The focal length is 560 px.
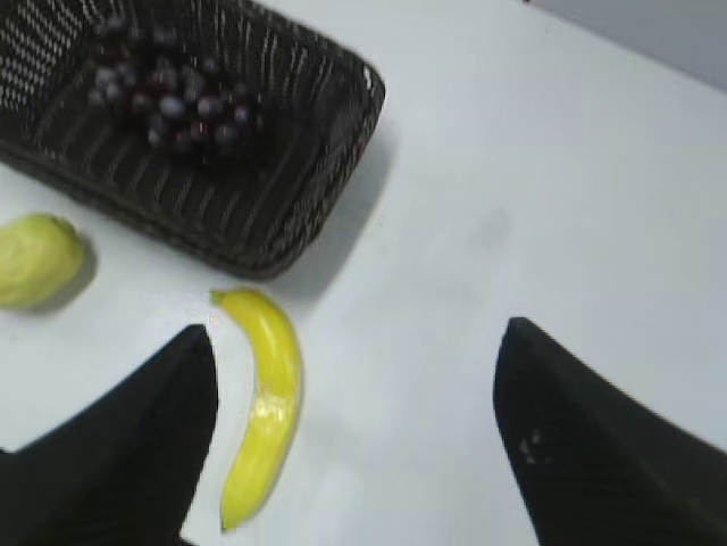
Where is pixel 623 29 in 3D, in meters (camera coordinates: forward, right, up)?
(0.491, 0.225, 0.195)

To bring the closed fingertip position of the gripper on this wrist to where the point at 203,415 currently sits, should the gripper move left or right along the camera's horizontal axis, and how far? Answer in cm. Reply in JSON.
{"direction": "left", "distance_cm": 3.1}

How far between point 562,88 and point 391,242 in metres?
0.205

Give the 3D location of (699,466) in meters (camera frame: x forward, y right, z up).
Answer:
(0.069, 0.041, -0.026)

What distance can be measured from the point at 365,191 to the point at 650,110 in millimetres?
260

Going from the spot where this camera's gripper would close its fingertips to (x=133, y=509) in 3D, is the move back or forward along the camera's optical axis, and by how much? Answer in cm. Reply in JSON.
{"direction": "back", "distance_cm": 4.2}

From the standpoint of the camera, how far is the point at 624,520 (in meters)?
0.070

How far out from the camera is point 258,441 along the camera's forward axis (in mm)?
392

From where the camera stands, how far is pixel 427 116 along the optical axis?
1.590ft

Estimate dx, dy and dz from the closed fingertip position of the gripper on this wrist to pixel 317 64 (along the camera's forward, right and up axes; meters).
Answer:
(0.271, -0.033, 0.157)

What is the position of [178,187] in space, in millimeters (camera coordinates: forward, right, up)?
(441, -147, 51)

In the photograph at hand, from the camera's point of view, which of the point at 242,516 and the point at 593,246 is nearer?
the point at 242,516

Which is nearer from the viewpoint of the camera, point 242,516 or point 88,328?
point 242,516

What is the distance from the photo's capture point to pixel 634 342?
460 mm

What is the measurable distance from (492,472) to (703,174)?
0.310 meters

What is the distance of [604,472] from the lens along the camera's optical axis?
2.95 inches

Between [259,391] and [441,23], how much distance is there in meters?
0.351

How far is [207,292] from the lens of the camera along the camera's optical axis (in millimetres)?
447

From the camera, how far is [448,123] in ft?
1.588

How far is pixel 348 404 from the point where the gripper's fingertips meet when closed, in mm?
337

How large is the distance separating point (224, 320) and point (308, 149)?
0.152 meters

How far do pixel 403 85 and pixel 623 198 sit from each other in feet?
0.693

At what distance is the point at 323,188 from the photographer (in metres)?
0.351

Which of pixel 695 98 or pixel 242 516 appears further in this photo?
pixel 695 98

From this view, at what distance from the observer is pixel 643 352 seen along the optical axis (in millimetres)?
459
